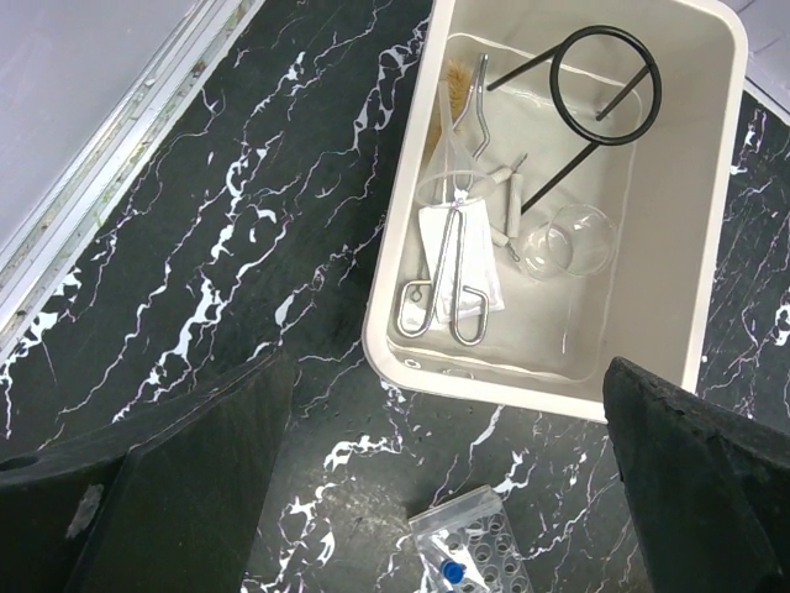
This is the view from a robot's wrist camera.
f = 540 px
For alignment with the beige bin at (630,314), what lateral step should the arm take?
0.139m right
Does the TCP fall short of the beige bin after 0.07m along its heading? Write 1 for yes and 0 for no.
1
